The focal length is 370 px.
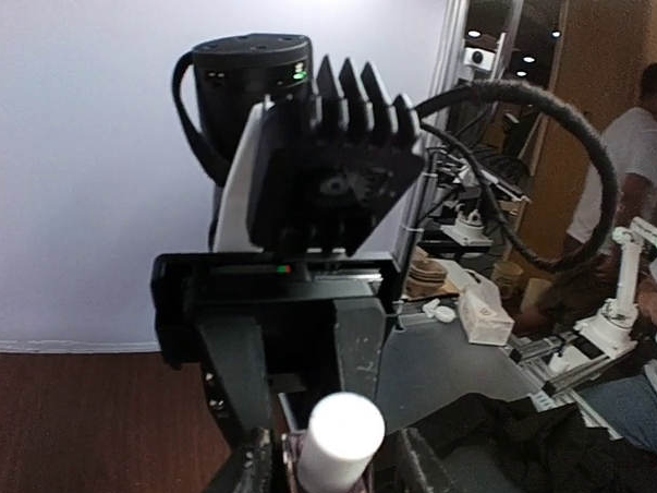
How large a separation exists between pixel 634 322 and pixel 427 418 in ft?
2.275

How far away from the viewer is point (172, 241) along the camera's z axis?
581 millimetres

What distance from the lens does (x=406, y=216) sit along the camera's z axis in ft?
2.366

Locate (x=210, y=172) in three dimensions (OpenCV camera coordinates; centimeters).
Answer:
(-6.1, -3.8, 18.0)

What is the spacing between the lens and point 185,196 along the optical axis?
1.838 ft

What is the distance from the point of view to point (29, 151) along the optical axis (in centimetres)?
43.6

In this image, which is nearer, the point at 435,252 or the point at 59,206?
the point at 59,206

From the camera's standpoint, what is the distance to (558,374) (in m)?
0.639

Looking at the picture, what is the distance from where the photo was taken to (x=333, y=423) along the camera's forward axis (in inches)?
2.60

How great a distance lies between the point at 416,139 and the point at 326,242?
0.131 feet

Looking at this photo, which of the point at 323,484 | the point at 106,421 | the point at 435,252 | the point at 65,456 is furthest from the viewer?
the point at 435,252

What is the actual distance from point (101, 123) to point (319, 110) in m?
0.555

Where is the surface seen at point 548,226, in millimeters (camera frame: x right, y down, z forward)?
(1678, -162, 2460)

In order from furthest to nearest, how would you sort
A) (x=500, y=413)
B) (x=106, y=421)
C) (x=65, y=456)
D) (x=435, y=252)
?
(x=435, y=252), (x=500, y=413), (x=106, y=421), (x=65, y=456)

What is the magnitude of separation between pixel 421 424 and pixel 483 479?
0.131m

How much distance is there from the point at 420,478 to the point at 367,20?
63.9 centimetres

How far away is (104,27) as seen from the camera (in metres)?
0.409

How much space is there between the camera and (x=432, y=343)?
735mm

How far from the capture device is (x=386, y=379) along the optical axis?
2.036 ft

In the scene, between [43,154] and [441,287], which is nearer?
[43,154]

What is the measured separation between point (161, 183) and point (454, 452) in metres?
0.618

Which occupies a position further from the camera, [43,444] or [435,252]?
[435,252]

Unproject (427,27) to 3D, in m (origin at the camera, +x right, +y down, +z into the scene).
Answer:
(0.179, -0.398, 0.572)
